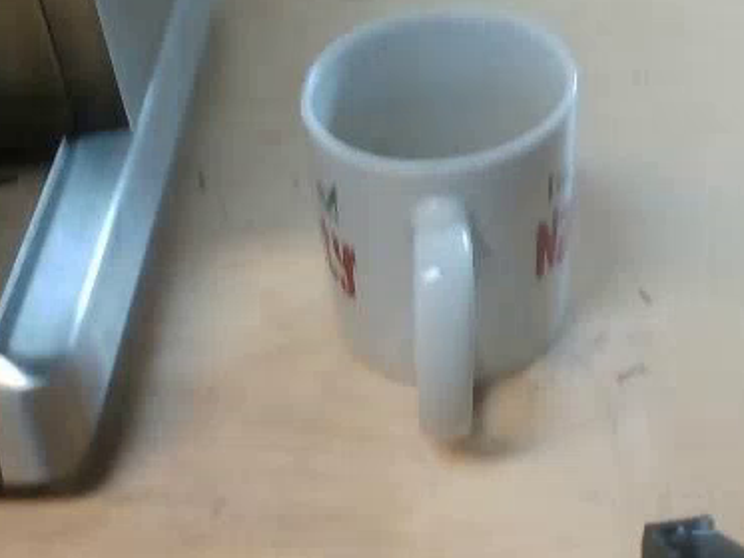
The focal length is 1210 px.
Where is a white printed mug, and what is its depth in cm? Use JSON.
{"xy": [391, 260], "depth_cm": 36.0}
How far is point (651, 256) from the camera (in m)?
0.432
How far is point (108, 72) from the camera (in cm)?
42.5
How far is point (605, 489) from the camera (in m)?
0.366
